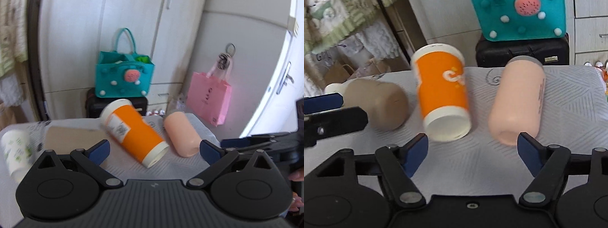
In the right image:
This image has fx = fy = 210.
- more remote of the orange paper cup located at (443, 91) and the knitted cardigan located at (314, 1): The knitted cardigan.
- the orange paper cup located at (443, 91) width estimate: 7.0 centimetres.
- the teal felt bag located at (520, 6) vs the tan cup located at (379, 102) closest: The tan cup.
